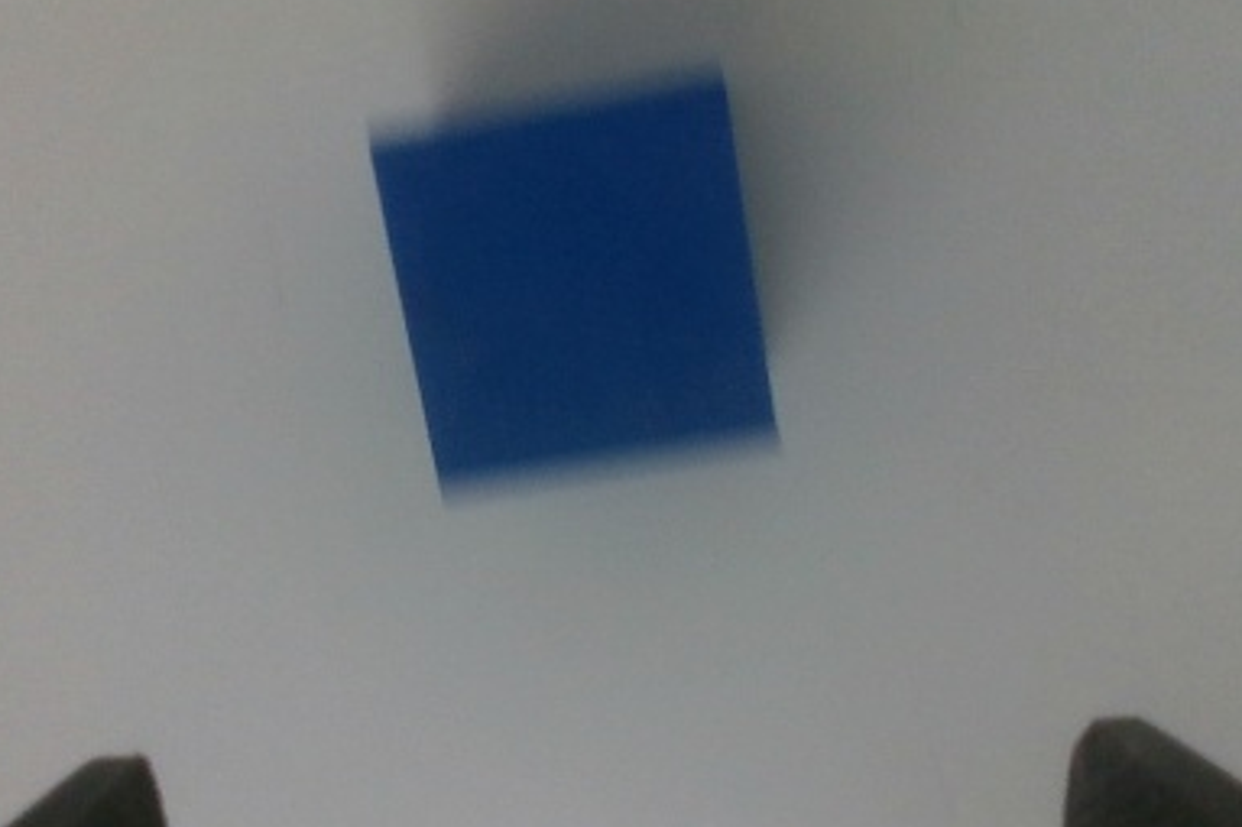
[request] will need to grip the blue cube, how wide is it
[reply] That'd be about 1.9 in.
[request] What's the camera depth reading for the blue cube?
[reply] Around 7.7 in.
